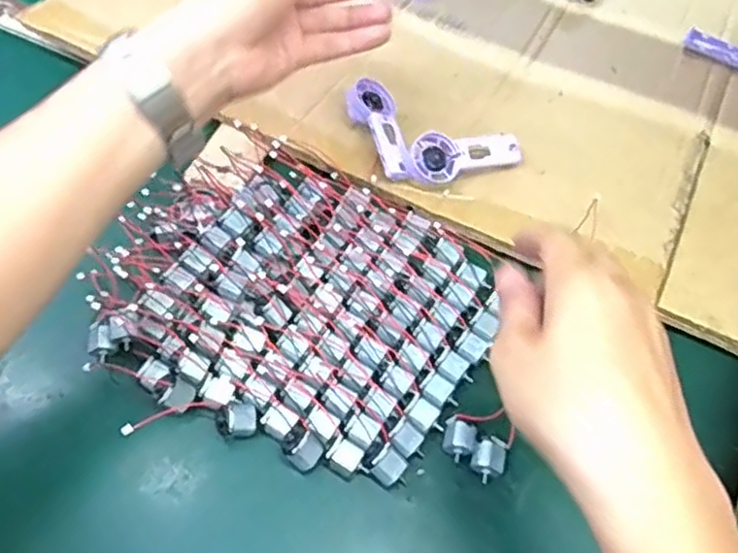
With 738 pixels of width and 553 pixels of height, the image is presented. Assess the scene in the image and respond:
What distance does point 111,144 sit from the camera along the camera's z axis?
35.4cm

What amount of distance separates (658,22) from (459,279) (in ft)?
1.282

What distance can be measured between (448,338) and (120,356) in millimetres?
220

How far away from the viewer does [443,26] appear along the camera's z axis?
65.0cm

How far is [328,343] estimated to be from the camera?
1.494 feet

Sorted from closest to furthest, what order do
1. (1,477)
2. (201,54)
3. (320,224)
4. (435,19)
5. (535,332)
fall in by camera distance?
(535,332)
(201,54)
(1,477)
(320,224)
(435,19)

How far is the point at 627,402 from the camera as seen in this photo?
10.59 inches

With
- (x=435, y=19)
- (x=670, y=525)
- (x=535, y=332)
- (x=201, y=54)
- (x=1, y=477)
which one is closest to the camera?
(x=670, y=525)

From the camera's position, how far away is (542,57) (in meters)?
0.632

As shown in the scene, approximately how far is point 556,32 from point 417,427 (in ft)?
1.434

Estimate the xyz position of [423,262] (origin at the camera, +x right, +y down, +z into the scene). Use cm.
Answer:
(4.0, -1.0, 49.3)

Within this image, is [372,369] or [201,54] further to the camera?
[372,369]

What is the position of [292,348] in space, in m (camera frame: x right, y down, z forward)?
(-0.050, 0.048, 0.451)

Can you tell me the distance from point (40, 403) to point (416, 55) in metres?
0.415

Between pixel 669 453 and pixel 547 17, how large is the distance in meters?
0.530

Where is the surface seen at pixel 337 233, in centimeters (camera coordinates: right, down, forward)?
(-2.3, -3.2, 49.5)

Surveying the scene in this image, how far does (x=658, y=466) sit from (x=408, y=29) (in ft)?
1.599

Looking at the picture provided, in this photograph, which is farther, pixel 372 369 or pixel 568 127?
pixel 568 127

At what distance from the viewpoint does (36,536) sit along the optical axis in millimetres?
412

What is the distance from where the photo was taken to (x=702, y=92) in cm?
61.3

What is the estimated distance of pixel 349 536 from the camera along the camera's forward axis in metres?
0.411

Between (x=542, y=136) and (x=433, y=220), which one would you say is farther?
(x=542, y=136)

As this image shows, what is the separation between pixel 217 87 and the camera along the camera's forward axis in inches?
14.90
